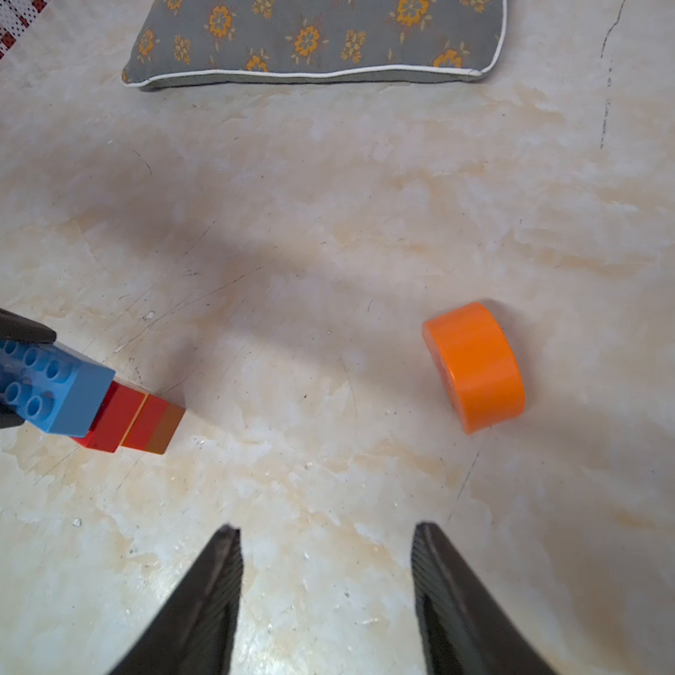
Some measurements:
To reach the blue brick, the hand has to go left.
